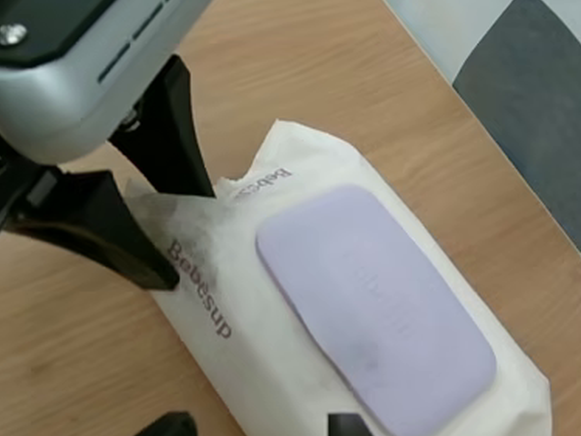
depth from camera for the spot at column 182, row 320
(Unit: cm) 27.3 centimeters
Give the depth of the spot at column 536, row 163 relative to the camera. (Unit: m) 0.408 meters
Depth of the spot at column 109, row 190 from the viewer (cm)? 21.2 centimeters
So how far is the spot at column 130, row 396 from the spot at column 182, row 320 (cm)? 4.7 centimeters
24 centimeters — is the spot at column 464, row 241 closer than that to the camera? No
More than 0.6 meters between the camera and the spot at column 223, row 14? No
